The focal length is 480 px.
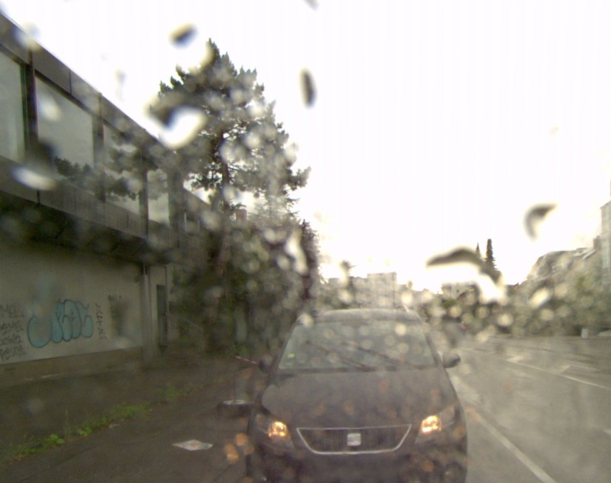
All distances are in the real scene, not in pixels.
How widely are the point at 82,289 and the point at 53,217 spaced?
3604 mm

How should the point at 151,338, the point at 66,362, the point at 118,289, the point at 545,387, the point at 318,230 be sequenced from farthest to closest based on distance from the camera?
the point at 318,230, the point at 151,338, the point at 118,289, the point at 66,362, the point at 545,387

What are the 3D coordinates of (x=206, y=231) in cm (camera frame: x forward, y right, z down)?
(2464, -459, -32)

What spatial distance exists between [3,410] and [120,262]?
842 cm

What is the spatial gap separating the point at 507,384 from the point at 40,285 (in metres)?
11.8

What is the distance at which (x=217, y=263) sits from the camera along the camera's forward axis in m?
20.7

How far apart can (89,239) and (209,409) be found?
6.32m

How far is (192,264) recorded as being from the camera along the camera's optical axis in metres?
22.1

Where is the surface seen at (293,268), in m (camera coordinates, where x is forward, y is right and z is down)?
(30.95, -0.55, 1.86)

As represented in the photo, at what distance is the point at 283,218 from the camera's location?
36589 mm

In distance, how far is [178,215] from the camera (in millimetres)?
18529

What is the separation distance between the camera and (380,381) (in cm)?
413

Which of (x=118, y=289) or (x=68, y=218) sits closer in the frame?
(x=68, y=218)

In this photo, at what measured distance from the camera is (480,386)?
10.7 metres

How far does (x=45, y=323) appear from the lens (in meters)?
13.0

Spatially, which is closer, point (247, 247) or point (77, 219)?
point (77, 219)

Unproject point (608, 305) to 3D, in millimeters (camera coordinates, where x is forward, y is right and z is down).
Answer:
(35206, 24482, 4936)

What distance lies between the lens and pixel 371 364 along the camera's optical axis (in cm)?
533

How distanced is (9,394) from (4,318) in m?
1.80

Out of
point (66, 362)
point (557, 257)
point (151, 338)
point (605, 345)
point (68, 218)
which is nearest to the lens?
point (68, 218)

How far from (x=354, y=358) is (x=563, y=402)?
15.6ft

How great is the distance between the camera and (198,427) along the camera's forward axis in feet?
24.8

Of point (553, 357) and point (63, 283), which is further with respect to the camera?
point (553, 357)
